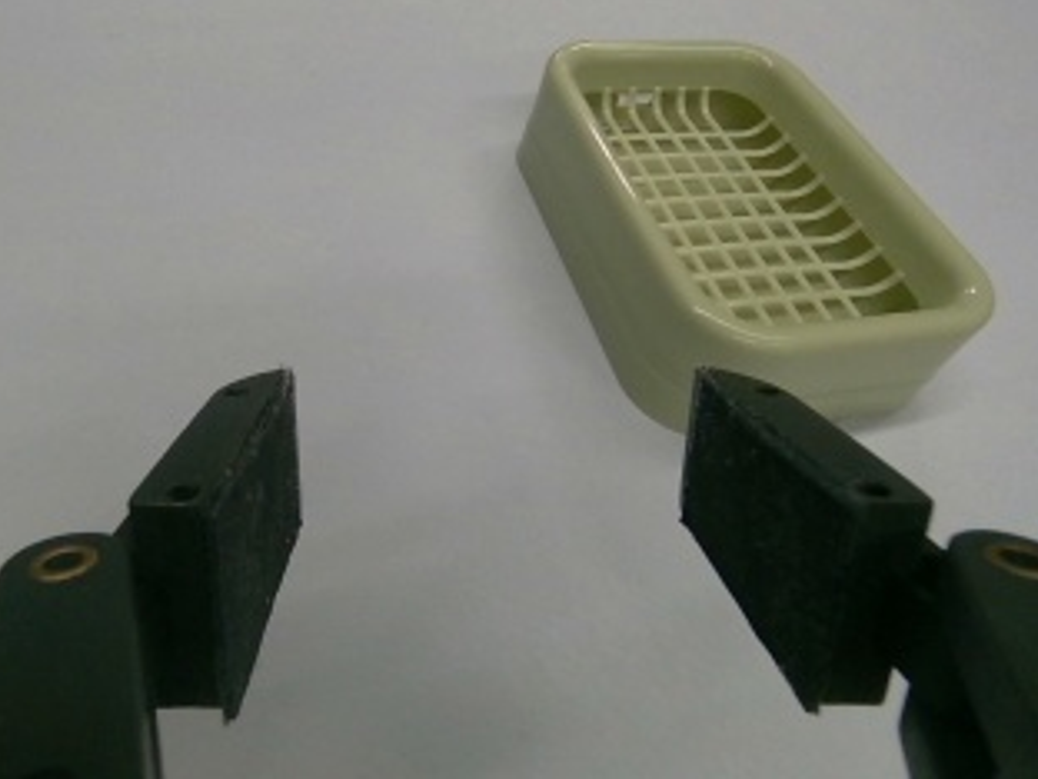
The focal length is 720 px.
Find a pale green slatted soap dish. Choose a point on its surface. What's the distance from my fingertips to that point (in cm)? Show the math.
Where the fingertips would meet: at (484, 421), depth ≈ 11.2 cm
Pale green slatted soap dish: at (763, 261), depth ≈ 19.6 cm
Ahead = object depth - fingertip depth = 19.6 - 11.2 = 8.4 cm
Right of the fingertips ≈ 8.4 cm
Down from the fingertips ≈ -3.9 cm
Distance = sqrt(ahead^2 + right^2 + down^2) = sqrt(8.4^2 + 8.4^2 + (-3.9)^2) = 12.5 cm
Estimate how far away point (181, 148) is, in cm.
21.2
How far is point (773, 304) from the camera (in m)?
0.18
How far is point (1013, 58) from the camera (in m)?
0.32
